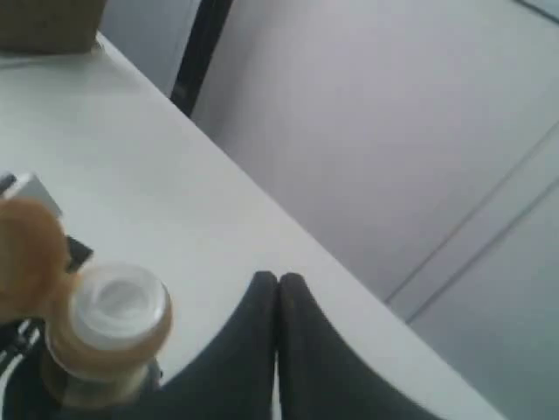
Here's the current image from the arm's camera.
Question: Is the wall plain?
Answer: Yes, it's plain grey.

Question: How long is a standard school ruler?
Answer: About 30 centimetres (12 inches).

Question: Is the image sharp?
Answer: No, it looks soft and blurry overall.

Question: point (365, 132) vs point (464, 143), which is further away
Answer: point (365, 132)

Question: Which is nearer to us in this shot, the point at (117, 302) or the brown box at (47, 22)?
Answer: the point at (117, 302)

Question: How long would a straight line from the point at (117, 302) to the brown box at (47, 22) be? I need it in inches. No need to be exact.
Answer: 25in

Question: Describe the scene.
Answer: A tilted view shows a pale, mostly empty surface in front of a plain grey wall. Rounded tan and whitish shapes sit at the lower left, a brown object is in the upper left corner, and a dark shape rises from the bottom edge.

